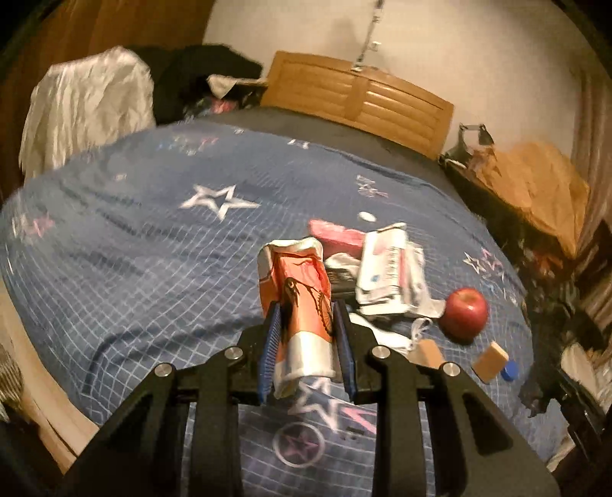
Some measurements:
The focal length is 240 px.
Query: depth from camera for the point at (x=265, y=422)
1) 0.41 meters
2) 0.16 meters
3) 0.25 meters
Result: 2
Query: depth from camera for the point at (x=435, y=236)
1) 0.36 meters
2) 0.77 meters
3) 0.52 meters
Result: 3
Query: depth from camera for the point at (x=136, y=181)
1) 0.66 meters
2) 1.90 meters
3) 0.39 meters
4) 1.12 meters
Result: 3
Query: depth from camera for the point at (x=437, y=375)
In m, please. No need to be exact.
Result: 0.06 meters.
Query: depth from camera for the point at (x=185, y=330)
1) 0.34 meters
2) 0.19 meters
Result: 2
